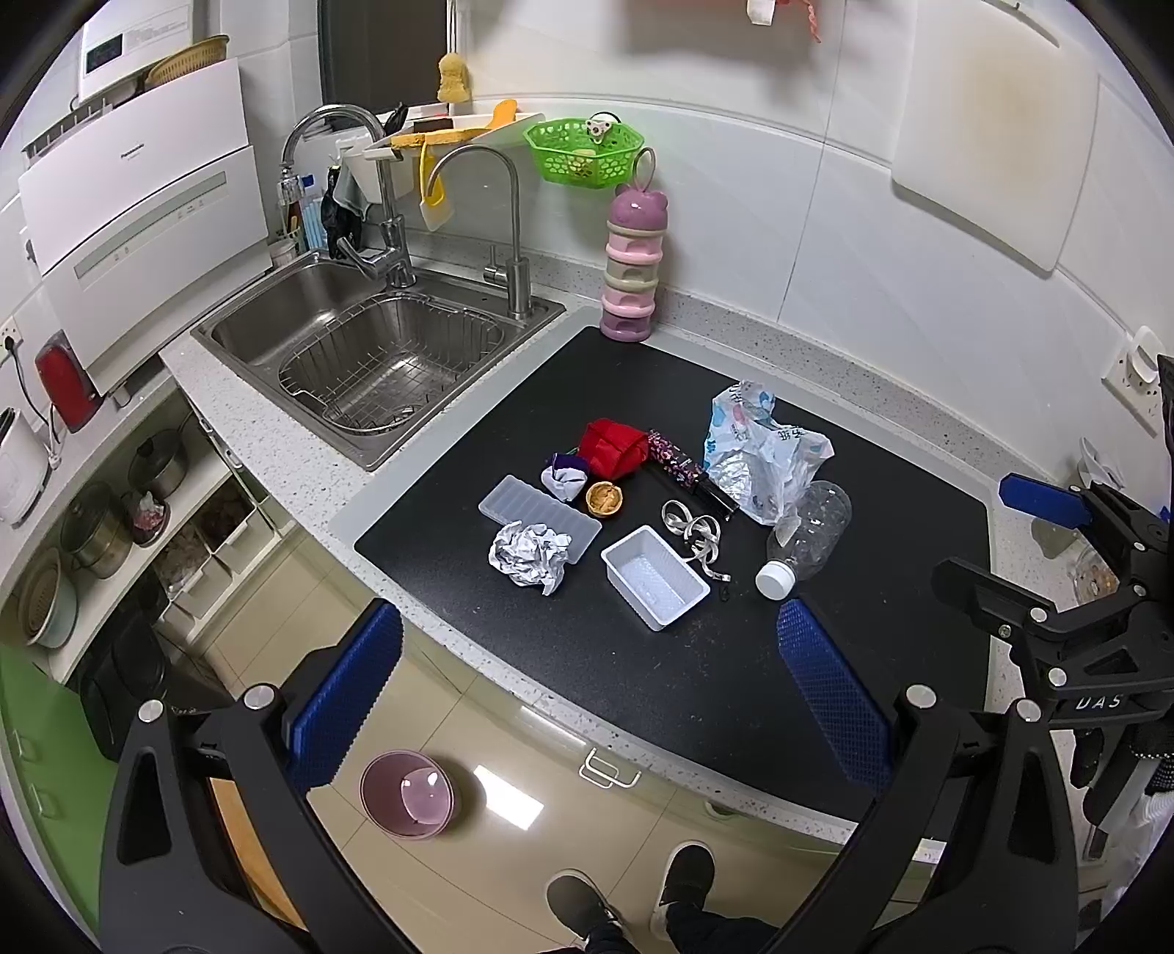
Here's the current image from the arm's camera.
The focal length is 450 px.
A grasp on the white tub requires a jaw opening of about 2.3 in.
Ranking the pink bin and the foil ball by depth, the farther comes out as the pink bin.
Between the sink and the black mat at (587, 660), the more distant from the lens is the sink.
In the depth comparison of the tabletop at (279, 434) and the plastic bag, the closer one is the plastic bag.
